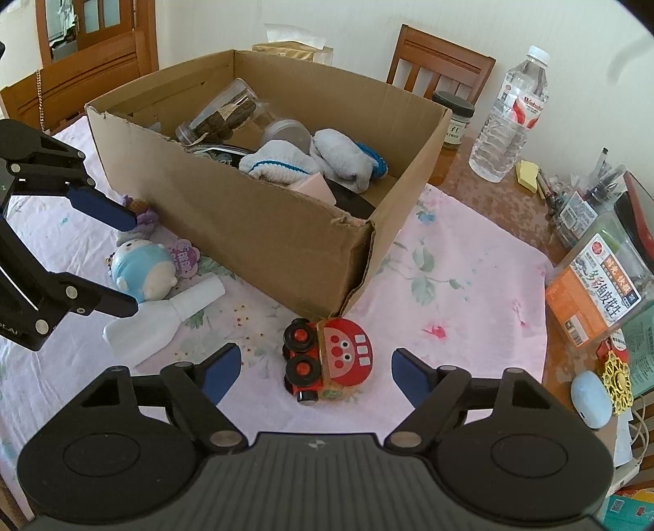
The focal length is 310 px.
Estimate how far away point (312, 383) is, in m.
0.160
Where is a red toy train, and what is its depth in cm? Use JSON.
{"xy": [330, 349], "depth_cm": 17.3}
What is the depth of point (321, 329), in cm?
18.0
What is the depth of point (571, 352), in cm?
22.1
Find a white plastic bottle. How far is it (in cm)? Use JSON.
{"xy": [523, 94], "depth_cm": 26.6}
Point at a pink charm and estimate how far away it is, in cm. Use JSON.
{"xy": [184, 255], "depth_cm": 22.8}
